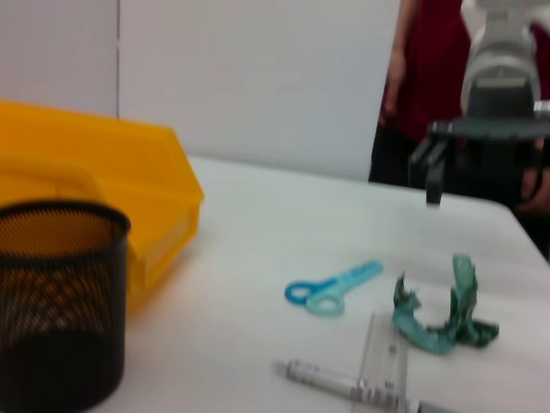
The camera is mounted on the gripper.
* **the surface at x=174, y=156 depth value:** 46.4 cm
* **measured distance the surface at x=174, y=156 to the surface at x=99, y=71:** 40.6 cm
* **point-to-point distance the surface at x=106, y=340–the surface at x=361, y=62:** 57.2 cm
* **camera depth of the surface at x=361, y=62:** 74.5 cm
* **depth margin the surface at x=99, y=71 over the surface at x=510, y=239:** 16.7 cm
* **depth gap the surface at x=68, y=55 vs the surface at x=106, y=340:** 48.9 cm
